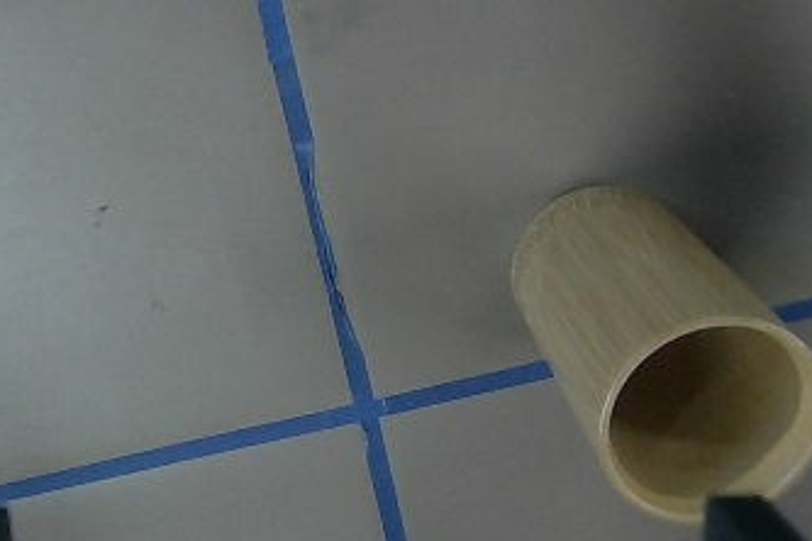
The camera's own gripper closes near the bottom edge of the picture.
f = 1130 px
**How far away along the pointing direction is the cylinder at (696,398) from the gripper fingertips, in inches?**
11.7

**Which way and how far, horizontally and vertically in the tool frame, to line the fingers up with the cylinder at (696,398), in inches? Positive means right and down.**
6.5, 3.4

